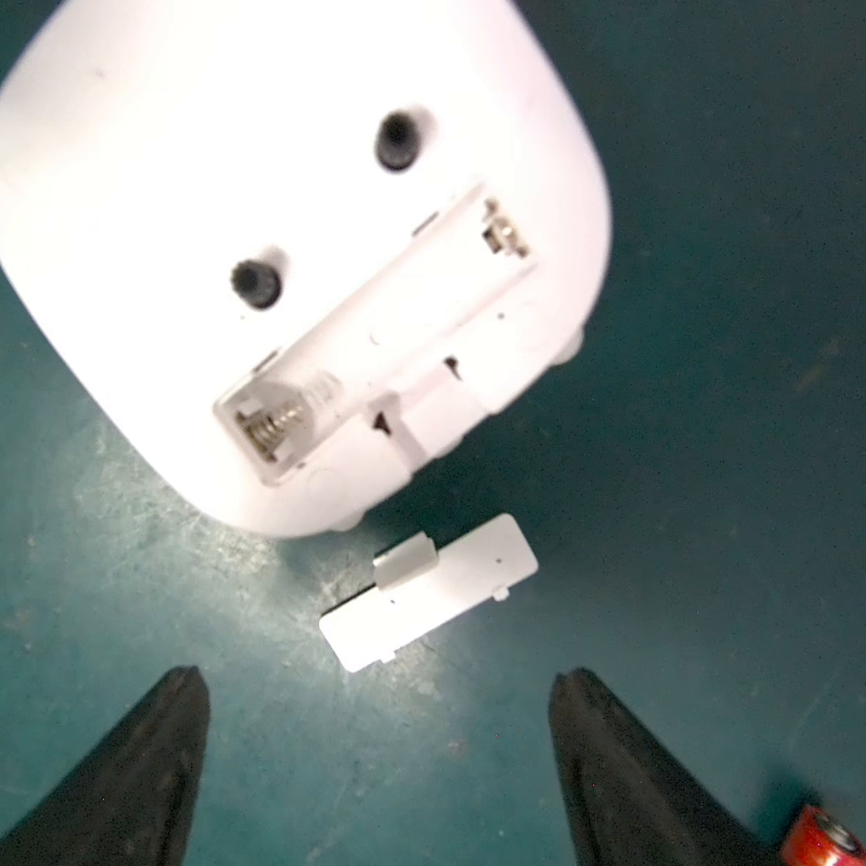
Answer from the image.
Distance from the claw tips to the loose cover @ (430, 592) is estimated at 36 mm.
In camera coordinates, the spring has a depth of 114 mm.
The gap between the jaw tips and the alarm is about 83 mm.
